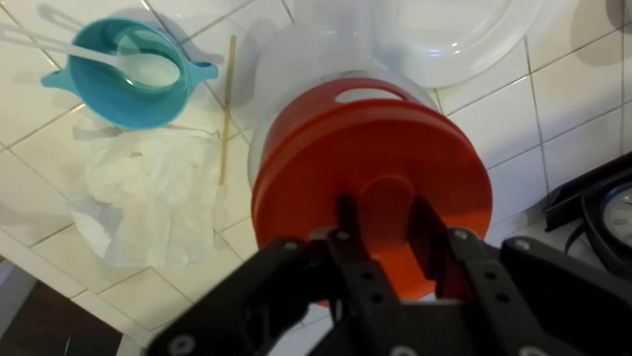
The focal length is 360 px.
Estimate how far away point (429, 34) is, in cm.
38.5
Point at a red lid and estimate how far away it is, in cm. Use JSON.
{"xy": [378, 151], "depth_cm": 16.0}
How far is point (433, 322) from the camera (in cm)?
8.9
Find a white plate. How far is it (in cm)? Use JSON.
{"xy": [444, 38], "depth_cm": 39.0}
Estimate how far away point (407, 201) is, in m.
0.160
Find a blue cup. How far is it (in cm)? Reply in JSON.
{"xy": [139, 107], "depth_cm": 35.5}
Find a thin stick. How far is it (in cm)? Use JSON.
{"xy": [233, 37], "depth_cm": 36.8}
